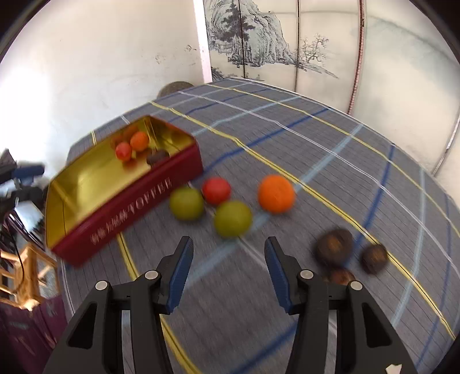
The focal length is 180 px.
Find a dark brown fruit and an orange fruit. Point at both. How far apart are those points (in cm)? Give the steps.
Dark brown fruit: pixel (334, 247), depth ≈ 13.1 cm
Orange fruit: pixel (277, 194), depth ≈ 17.1 cm
Difference across the image ≈ 6.5 cm
Depth difference = 17.1 − 13.1 = 4.0 cm
Distance = √(difference across the image² + depth difference²) = √(6.5² + 4.0²) = 7.6 cm
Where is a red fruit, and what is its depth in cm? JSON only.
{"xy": [123, 151], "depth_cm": 25.6}
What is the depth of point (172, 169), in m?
0.195
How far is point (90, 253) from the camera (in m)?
0.156
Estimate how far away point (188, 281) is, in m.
0.146
